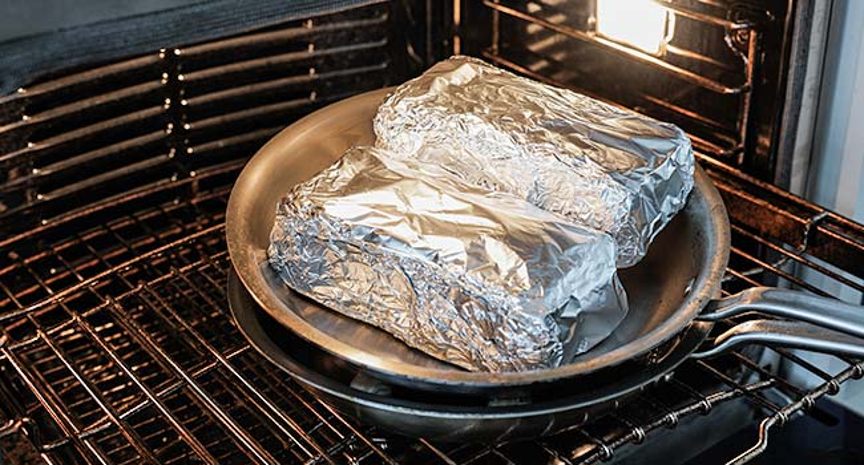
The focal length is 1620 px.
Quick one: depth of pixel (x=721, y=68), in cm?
113.7 centimetres
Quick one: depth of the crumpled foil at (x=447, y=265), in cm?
95.7 centimetres
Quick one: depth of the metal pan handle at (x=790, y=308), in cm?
95.2 centimetres
